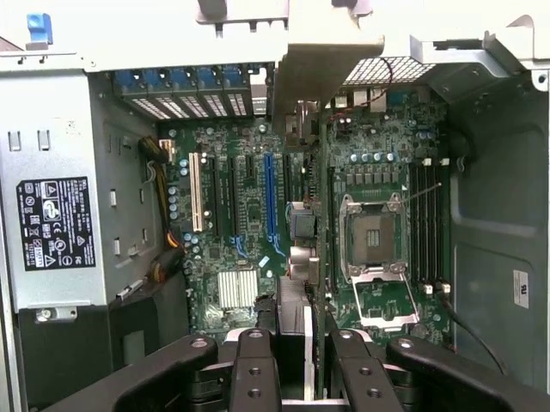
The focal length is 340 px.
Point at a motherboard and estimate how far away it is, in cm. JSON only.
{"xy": [373, 178], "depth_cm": 38.1}
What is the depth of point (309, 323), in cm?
11.6
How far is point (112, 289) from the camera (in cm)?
25.0
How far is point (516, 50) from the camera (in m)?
0.23
